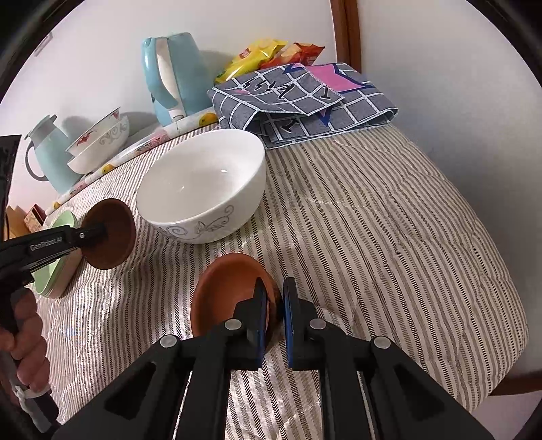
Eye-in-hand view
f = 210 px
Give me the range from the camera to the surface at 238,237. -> 185 millimetres
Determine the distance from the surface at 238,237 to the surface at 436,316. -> 184 millimetres
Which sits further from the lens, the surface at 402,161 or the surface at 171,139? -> the surface at 171,139
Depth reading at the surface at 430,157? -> 322 millimetres
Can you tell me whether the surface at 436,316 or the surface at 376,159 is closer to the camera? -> the surface at 436,316
